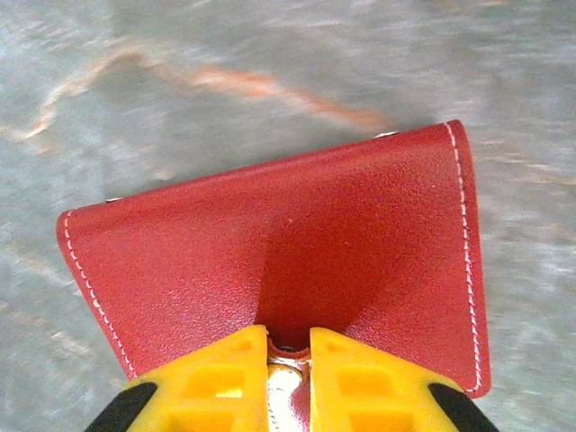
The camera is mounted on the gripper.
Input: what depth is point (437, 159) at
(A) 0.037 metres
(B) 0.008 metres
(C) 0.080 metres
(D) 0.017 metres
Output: (C) 0.080 metres
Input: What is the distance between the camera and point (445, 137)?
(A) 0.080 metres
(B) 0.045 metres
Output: (A) 0.080 metres
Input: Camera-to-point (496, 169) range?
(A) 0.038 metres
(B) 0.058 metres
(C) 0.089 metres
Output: (C) 0.089 metres
